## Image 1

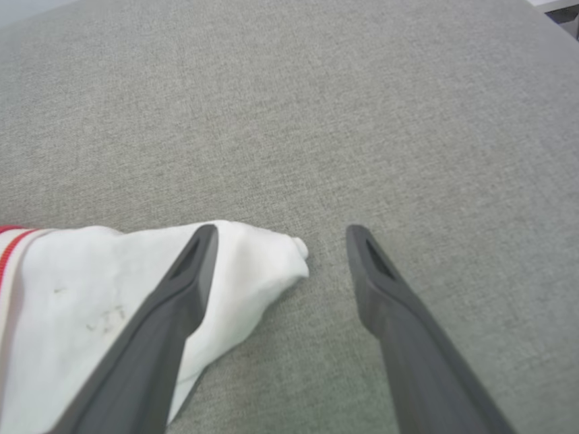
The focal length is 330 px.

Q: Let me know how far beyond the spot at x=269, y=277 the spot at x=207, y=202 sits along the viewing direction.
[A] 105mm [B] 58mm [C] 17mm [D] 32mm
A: [D] 32mm
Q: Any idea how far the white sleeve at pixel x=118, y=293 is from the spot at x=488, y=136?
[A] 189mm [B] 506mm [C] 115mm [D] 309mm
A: [A] 189mm
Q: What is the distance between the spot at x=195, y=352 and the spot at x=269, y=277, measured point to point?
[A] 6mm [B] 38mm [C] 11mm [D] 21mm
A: [B] 38mm
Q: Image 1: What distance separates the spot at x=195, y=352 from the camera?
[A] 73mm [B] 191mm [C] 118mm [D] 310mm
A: [C] 118mm
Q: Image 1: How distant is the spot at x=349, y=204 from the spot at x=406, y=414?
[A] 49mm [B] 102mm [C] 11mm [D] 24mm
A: [B] 102mm
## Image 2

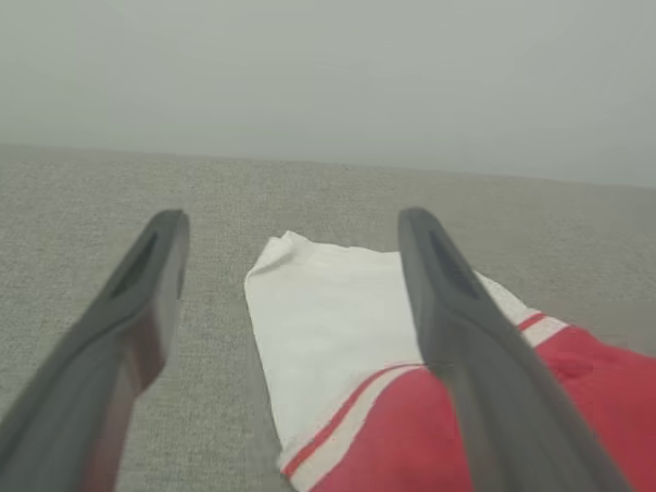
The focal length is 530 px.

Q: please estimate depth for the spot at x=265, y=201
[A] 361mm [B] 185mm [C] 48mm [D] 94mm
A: [A] 361mm
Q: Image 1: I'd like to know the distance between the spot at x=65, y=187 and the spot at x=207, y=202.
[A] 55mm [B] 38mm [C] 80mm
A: [C] 80mm
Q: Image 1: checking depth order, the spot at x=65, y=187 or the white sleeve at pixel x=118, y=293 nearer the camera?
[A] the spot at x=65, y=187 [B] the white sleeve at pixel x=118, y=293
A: [B] the white sleeve at pixel x=118, y=293
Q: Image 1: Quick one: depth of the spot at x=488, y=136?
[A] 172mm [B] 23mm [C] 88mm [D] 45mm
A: [A] 172mm
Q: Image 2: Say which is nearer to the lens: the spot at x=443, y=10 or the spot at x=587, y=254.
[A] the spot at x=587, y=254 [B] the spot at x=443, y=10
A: [A] the spot at x=587, y=254
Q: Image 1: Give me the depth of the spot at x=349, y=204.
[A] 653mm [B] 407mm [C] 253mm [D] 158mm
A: [D] 158mm
